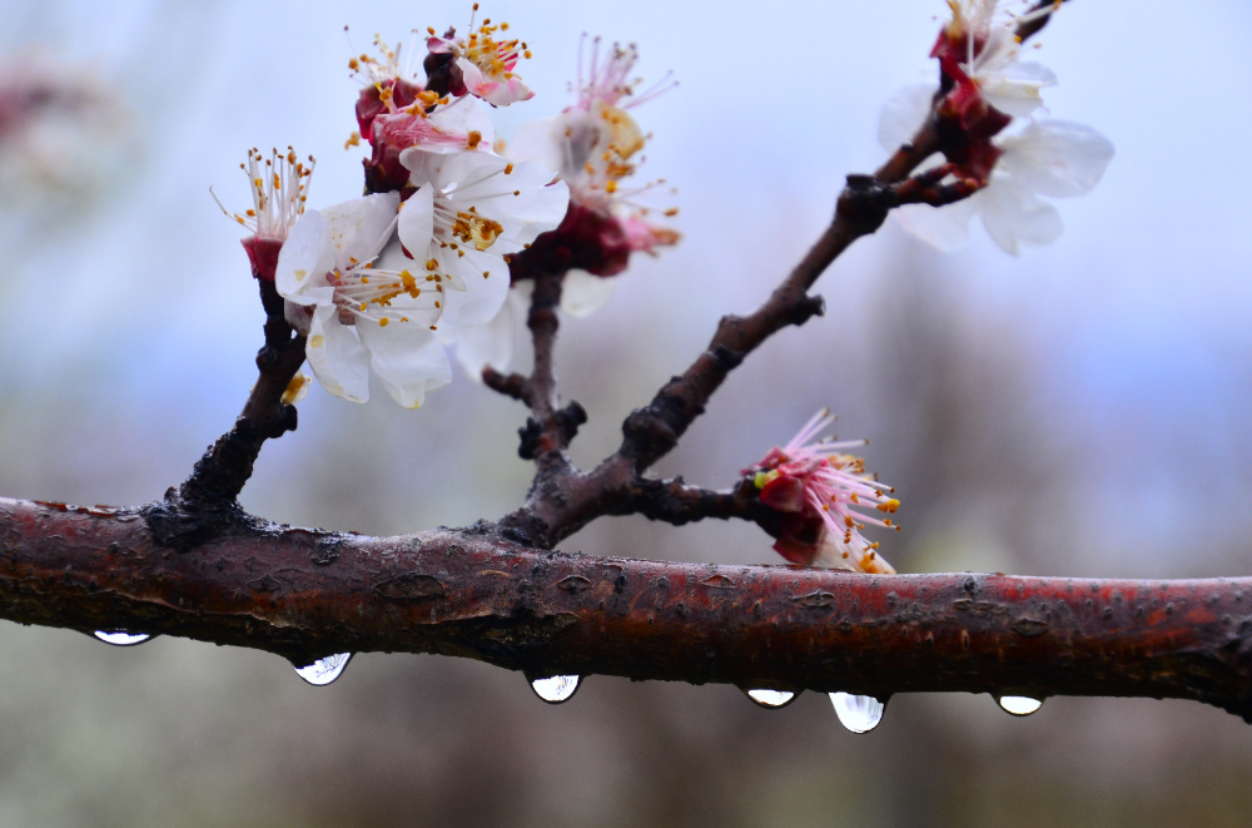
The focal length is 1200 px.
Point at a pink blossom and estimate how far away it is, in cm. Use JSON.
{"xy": [824, 501], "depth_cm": 13.2}
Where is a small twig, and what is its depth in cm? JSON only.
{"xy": [721, 358], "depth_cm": 13.1}
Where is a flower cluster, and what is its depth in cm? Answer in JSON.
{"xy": [403, 224], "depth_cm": 10.6}
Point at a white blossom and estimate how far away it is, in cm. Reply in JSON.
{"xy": [1009, 179], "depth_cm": 14.7}
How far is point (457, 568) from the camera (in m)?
0.104
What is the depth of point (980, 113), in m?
0.134
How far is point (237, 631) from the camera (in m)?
0.105
